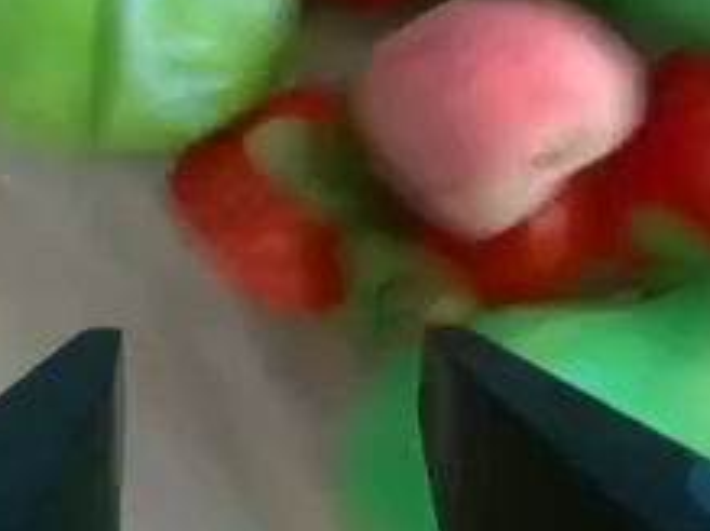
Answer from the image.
Guess how far the surface at column 66, row 383 is from the lens. Use centimetres. Round it. Say it as you would aloud.
Answer:
Nine centimetres.
What's the z-distance of the surface at column 186, row 351 from the camera, in centimetres? Round it. Say it as you would aloud.
Answer:
Seventeen centimetres.
Of the surface at column 63, row 461 and the surface at column 620, row 98, which sits deeper in the scene?
Answer:
The surface at column 620, row 98.
Estimate the camera's range to the surface at column 8, row 429. Use centimetres. Round it. Say it as you would aloud.
Answer:
Eight centimetres.
What's the depth to the surface at column 672, row 318, in centimetres? Round it. Say it as you would aloud.
Answer:
Fifteen centimetres.
Taking 30 centimetres as the threshold, is the surface at column 1, row 63 beyond it from the camera? Yes or no?
Answer:
No.
